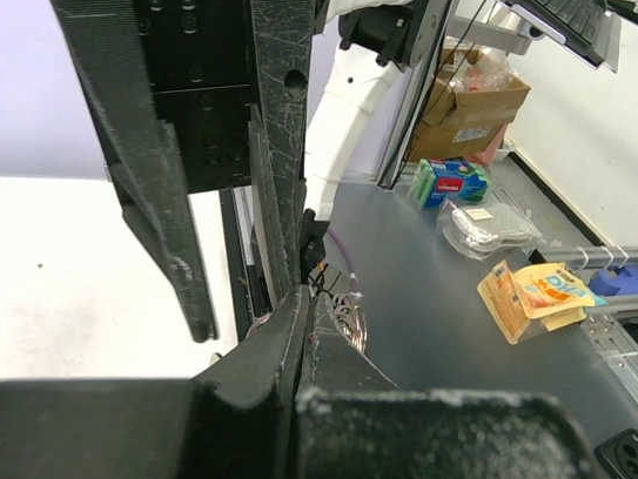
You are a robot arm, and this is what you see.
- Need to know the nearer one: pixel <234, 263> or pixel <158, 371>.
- In the comparison between pixel <234, 263> and pixel <158, 371>, the closer to the camera is pixel <158, 371>.
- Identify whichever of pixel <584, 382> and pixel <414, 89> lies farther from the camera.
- For pixel <584, 382> versus pixel <414, 89>, the deeper object is pixel <414, 89>.
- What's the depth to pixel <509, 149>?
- Seen from the camera, pixel <509, 149> lies at a depth of 117.8 inches.
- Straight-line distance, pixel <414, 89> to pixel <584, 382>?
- Pixel <414, 89> and pixel <584, 382> are 20.3 inches apart.
